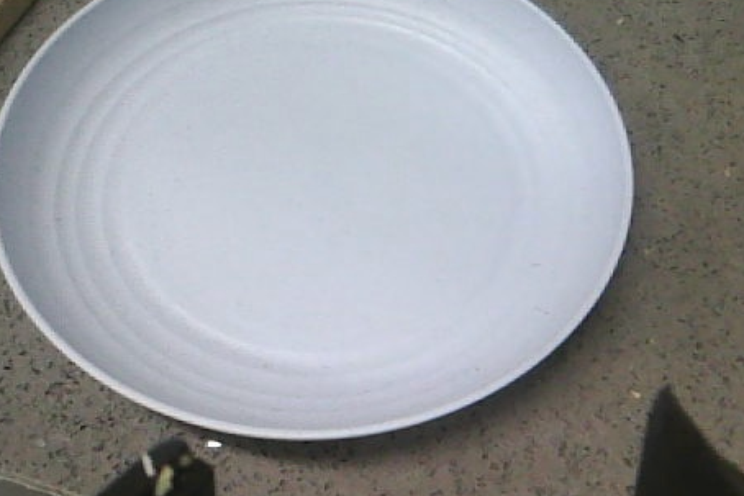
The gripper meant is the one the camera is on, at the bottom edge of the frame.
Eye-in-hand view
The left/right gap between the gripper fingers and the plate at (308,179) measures 4.3 centimeters left.
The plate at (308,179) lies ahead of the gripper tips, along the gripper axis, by 21.4 centimeters.
